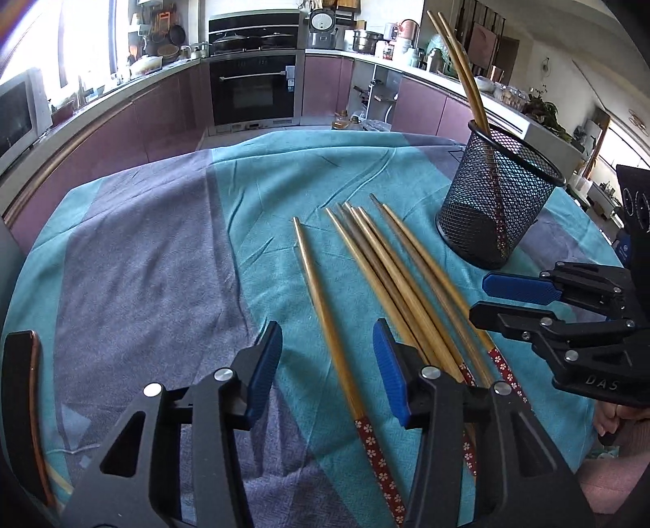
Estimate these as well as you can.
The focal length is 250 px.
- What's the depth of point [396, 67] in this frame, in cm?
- It's roughly 102.0 cm from the lens.
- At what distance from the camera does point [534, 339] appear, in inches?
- I'd say 3.5 in.
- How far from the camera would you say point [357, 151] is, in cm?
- The depth is 26.4 cm.
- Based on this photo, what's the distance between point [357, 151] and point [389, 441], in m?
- Looks like 0.272 m.
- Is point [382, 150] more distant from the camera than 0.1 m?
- yes
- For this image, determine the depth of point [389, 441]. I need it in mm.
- 95 mm.
